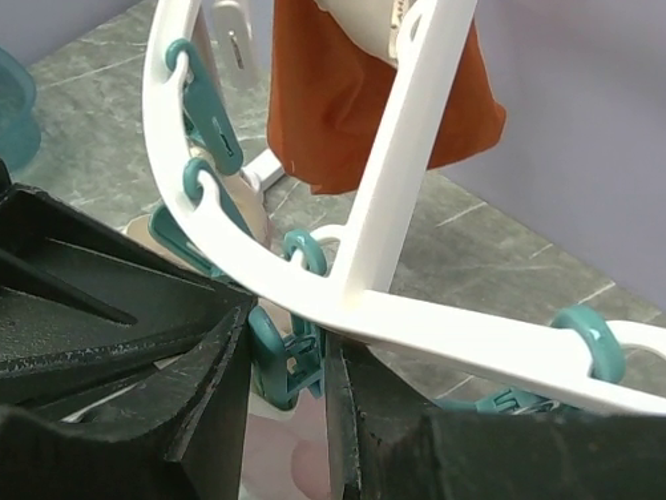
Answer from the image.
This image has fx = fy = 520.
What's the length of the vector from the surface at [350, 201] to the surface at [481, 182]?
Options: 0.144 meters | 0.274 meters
0.144 meters
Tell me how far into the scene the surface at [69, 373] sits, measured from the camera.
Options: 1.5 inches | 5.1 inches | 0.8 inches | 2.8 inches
5.1 inches
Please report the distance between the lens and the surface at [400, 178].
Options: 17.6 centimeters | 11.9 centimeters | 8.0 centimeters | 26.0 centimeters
11.9 centimeters
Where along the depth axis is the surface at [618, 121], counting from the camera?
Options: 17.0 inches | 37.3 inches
17.0 inches
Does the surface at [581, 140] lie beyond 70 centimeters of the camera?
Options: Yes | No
No
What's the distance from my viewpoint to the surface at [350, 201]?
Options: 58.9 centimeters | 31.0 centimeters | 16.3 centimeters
58.9 centimeters
